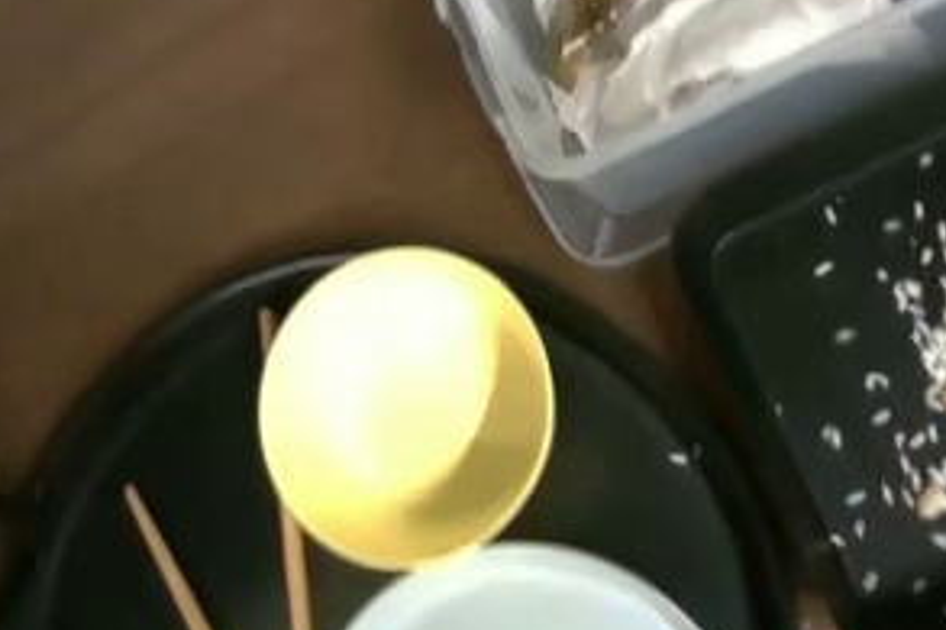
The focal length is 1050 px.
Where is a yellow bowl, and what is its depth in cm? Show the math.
Position in the image: (405, 395)
Edge pixels: (406, 250), (406, 567)
Size in pixels = 567 - 250 = 317 px
True size: about 12.2 cm
Depth = focal length * true size / size in pixels = 1050 * 12.2 / 317 = 40.4 cm
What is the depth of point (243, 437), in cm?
46.6
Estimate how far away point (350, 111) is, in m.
0.477
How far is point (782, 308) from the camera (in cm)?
40.9
